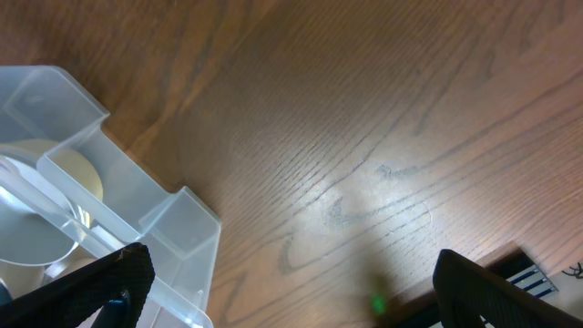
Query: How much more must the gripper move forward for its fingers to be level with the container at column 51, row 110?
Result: Approximately 20.9 cm
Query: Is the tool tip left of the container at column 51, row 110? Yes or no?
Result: No
